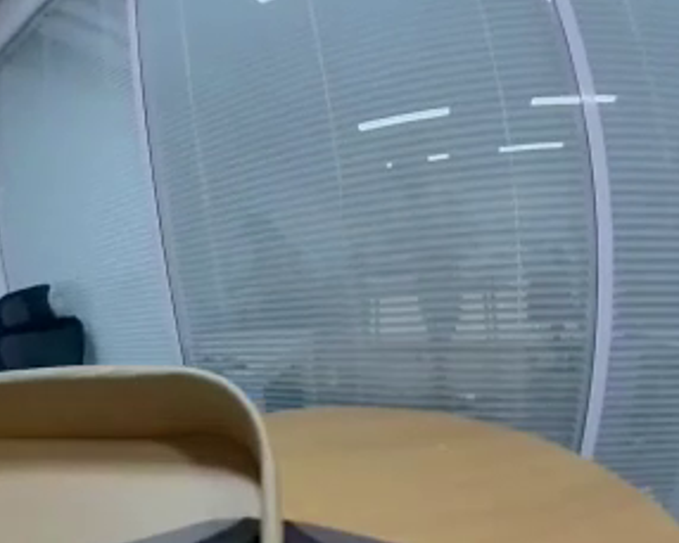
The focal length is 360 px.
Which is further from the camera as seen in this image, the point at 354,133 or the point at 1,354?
the point at 1,354

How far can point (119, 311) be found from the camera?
3.529 ft

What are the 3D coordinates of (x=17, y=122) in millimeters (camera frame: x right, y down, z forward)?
(-1344, -734, 1169)

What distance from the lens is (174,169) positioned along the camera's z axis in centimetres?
97.0

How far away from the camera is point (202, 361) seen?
0.997 m

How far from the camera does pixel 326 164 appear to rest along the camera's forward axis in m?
0.851

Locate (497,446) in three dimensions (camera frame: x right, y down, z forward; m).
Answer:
(0.302, 0.309, 0.600)

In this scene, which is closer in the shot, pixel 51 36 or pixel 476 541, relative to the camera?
pixel 476 541

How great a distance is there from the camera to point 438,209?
31.15 inches

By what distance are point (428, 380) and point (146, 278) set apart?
880mm

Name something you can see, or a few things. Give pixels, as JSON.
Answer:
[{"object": "tray", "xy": [65, 475]}]

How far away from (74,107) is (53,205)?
38.2cm

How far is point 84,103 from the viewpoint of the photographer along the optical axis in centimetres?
104.6

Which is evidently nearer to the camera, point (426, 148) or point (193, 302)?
point (426, 148)

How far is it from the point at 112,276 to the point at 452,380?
109.1 cm

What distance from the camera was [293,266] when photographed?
0.894 meters

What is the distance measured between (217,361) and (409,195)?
68.9 cm

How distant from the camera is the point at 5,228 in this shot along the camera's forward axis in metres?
1.255
